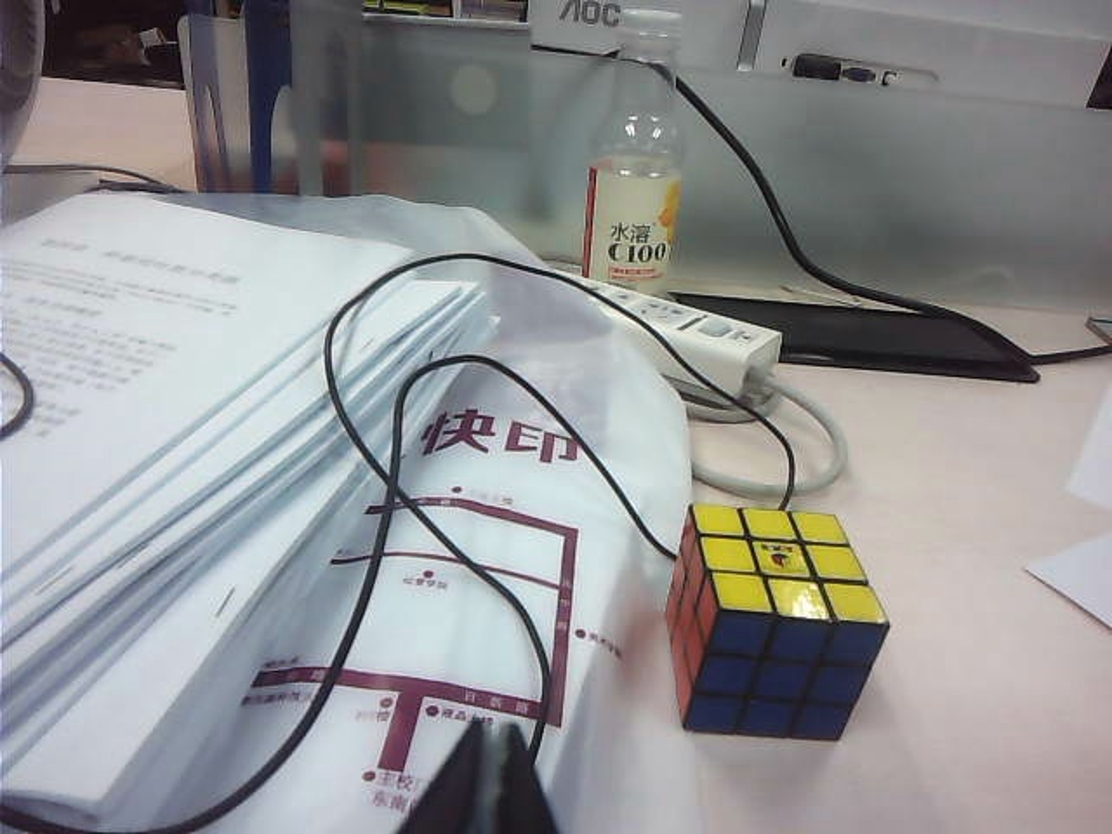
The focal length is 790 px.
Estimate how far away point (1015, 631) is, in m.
0.338
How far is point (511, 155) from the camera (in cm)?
62.1
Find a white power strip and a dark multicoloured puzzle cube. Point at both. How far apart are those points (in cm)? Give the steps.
White power strip: at (723, 348), depth ≈ 45.4 cm
Dark multicoloured puzzle cube: at (777, 624), depth ≈ 25.0 cm
Gap across the image ≈ 10.8 cm
Depth gap = 45.4 - 25.0 = 20.4 cm
Straight-line distance = sqrt(gap across the image^2 + depth gap^2) = sqrt(10.8^2 + 20.4^2) = 23.1 cm
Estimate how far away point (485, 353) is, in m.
0.418
